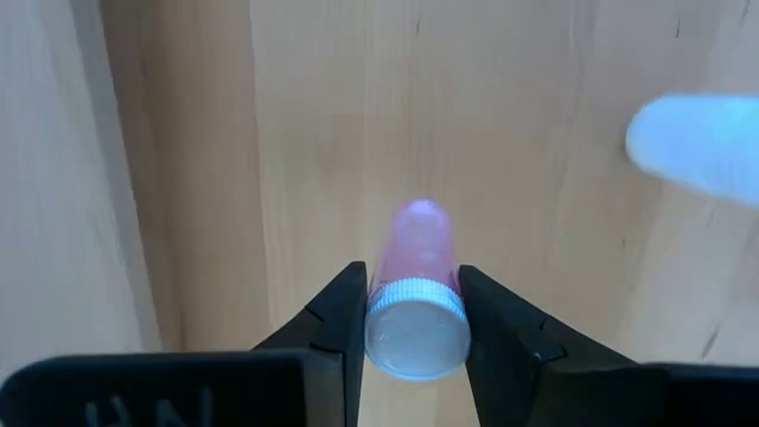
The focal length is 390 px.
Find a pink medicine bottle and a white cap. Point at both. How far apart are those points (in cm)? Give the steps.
Pink medicine bottle: at (413, 256), depth ≈ 10.2 cm
White cap: at (414, 332), depth ≈ 8.4 cm
Gap in the image plane ≈ 1.5 cm
Depth gap = 10.2 - 8.4 = 1.8 cm
Distance = sqrt(gap in the image plane^2 + depth gap^2) = sqrt(1.5^2 + 1.8^2) = 2.3 cm
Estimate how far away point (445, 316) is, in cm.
8.3
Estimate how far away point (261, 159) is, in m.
0.175
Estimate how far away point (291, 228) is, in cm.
18.6
